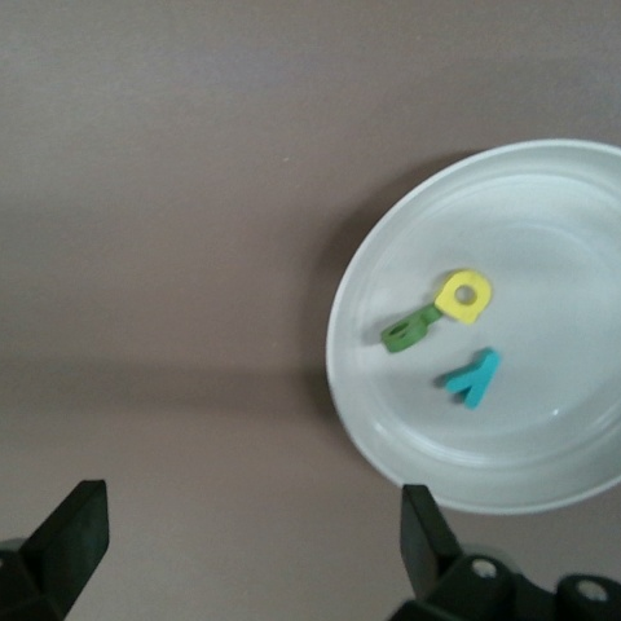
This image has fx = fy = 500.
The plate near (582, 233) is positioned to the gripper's right.
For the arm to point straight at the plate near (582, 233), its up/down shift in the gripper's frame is 8.9 cm up.
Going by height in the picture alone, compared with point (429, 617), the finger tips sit higher.
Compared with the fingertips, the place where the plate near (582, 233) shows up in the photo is higher.
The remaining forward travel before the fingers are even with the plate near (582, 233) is 9.5 cm.
